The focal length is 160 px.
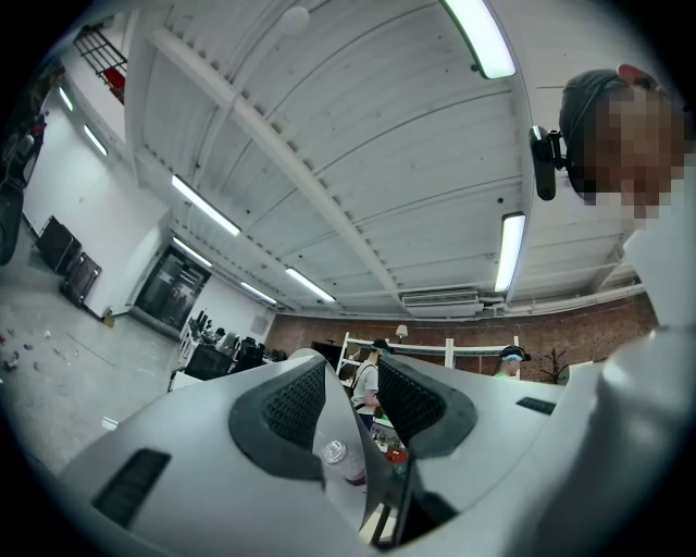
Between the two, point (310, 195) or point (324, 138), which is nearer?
point (324, 138)

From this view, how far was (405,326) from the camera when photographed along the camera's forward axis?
9.195ft

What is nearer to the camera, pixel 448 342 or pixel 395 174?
pixel 395 174

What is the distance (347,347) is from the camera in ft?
11.074

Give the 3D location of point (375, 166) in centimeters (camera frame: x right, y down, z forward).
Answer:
(25.1, -100.8, 130.7)

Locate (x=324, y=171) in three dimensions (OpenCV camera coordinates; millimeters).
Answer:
(-232, -1065, 1455)

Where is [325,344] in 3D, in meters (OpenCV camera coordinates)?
(-0.531, 1.583, 3.736)

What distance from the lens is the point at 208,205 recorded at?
162.1cm

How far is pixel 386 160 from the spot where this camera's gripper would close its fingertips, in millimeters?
1591

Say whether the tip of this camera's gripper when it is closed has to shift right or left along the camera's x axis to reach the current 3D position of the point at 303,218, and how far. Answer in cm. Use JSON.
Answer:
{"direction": "left", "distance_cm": 59.9}

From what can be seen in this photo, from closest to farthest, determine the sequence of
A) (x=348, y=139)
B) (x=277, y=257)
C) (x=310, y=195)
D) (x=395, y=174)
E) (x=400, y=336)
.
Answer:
(x=348, y=139), (x=395, y=174), (x=310, y=195), (x=400, y=336), (x=277, y=257)

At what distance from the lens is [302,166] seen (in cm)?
139.8

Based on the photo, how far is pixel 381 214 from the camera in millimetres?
1759

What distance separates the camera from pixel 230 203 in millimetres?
2110

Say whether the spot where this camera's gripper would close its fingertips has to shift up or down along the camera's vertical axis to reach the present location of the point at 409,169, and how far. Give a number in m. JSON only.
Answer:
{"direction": "up", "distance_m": 1.016}

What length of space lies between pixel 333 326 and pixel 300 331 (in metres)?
1.215

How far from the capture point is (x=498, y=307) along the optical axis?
207.8 centimetres

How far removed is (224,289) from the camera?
4337mm

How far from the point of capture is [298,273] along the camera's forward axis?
106.92 inches

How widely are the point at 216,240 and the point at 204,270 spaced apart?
167.1cm

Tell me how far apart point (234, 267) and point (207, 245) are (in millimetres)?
964

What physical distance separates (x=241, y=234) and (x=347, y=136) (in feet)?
8.471

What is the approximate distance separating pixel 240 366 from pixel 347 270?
2.464 metres

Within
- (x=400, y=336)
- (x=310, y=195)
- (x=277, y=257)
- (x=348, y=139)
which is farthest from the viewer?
(x=277, y=257)

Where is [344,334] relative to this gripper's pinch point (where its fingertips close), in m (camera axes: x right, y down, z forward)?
(-0.104, 1.399, 3.975)

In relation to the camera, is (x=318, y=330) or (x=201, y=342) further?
(x=318, y=330)

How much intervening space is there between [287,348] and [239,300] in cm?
206.0
